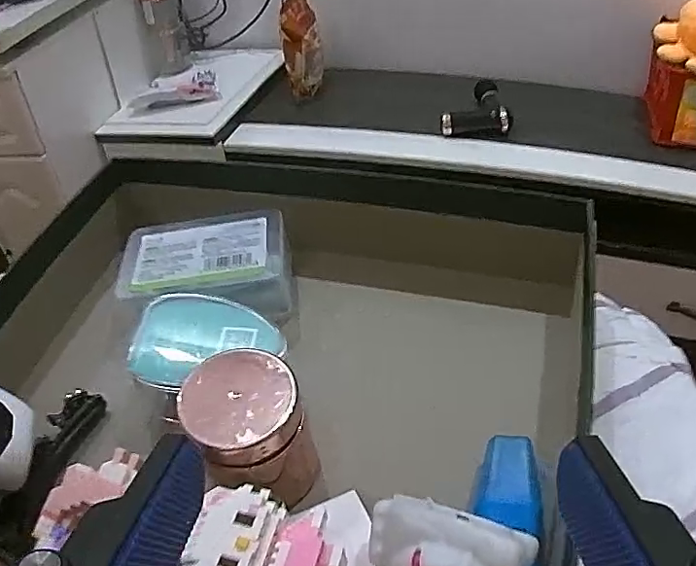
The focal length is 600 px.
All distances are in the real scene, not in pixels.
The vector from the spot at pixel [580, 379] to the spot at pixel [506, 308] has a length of 3.7 in.
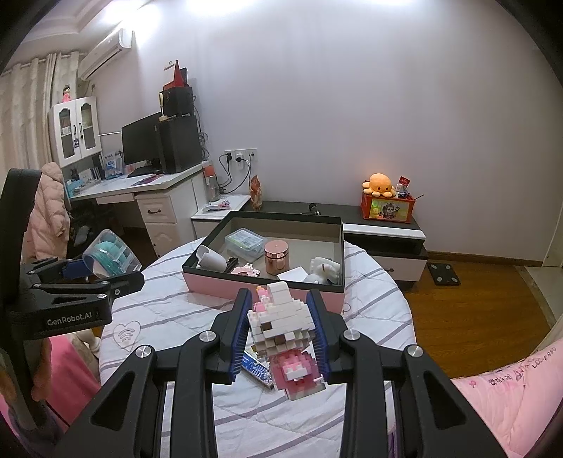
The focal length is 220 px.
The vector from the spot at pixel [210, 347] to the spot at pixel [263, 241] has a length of 15.2 in.
